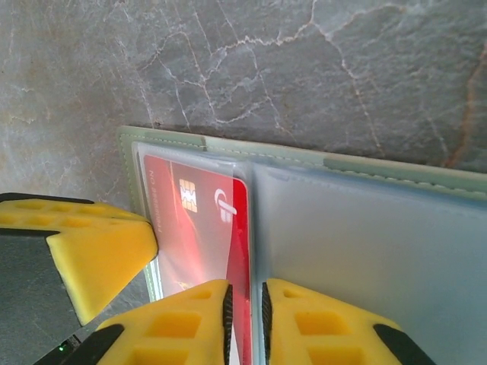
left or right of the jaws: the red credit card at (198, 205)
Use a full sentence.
To bring the tool in line with the red credit card at (198, 205), nudge it left.
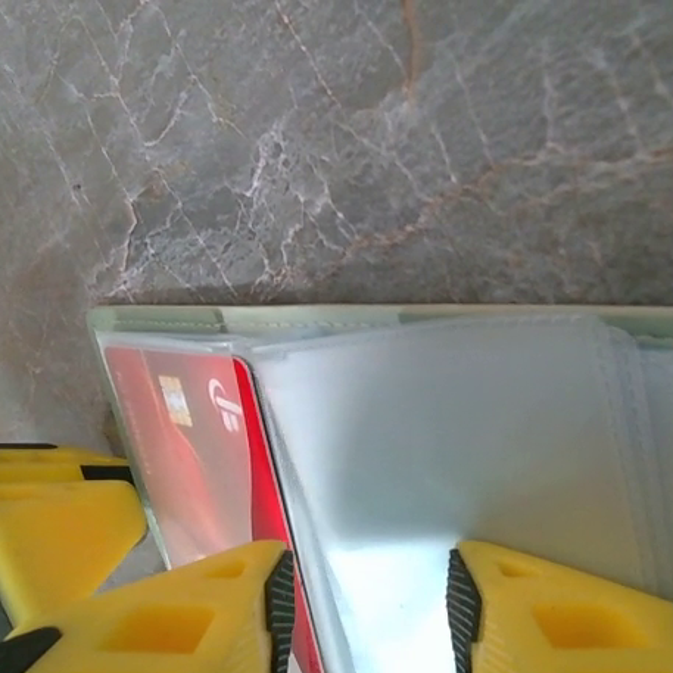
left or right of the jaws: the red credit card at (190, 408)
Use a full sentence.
To bring the tool in line with the red credit card at (190, 408), nudge it left.
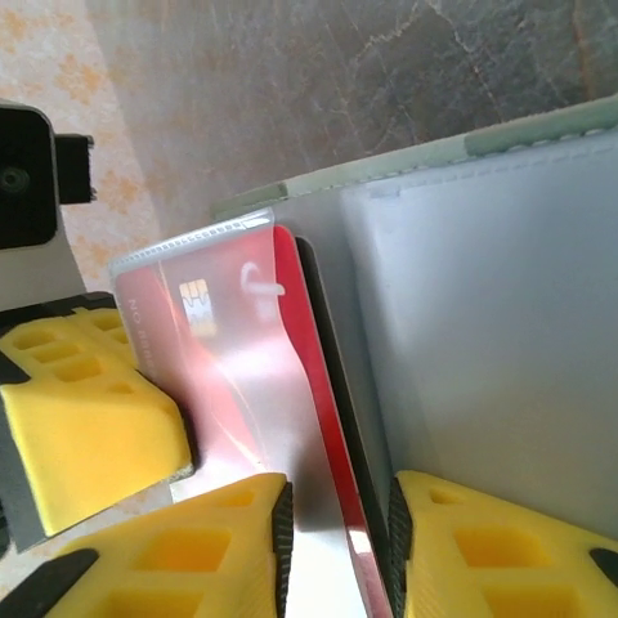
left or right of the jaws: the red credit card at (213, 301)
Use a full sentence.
To bring the tool in line with the red credit card at (213, 301), nudge it left.
